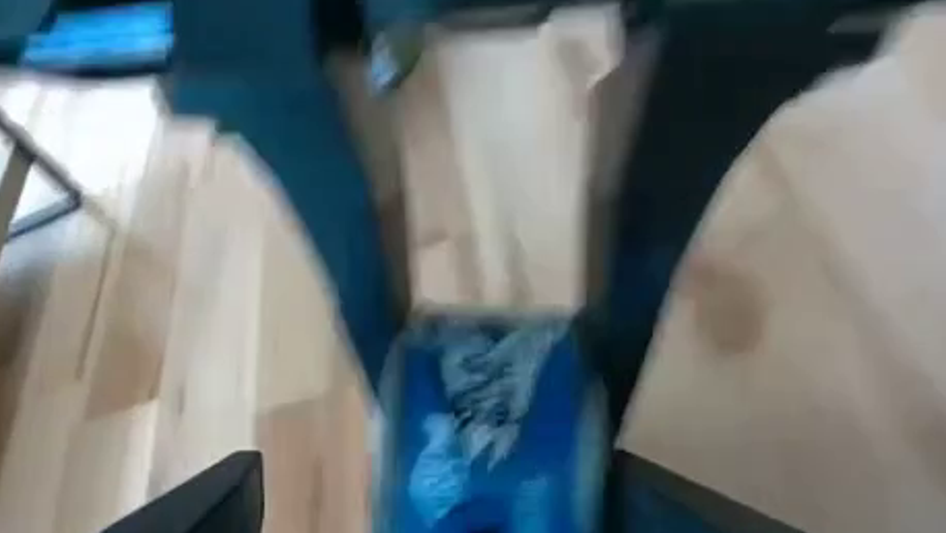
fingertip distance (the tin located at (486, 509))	1.4 centimetres
